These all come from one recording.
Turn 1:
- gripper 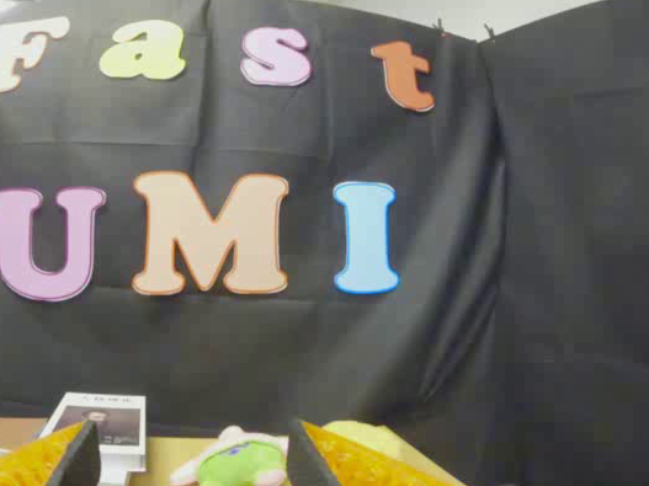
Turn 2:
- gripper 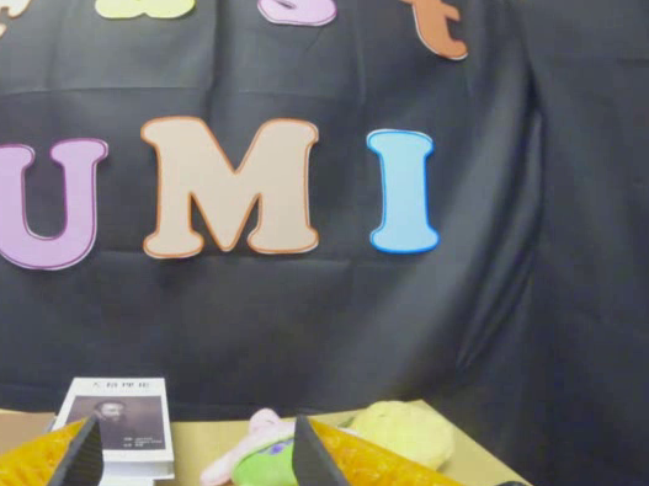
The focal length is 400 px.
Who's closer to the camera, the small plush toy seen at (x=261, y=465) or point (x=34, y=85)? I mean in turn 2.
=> small plush toy seen at (x=261, y=465)
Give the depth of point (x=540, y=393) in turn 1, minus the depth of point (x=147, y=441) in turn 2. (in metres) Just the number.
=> 0.508
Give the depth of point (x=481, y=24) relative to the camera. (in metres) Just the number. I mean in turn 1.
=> 1.185
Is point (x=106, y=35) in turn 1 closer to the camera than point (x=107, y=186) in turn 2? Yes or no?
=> No.
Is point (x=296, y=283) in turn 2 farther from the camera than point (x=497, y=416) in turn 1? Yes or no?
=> No.
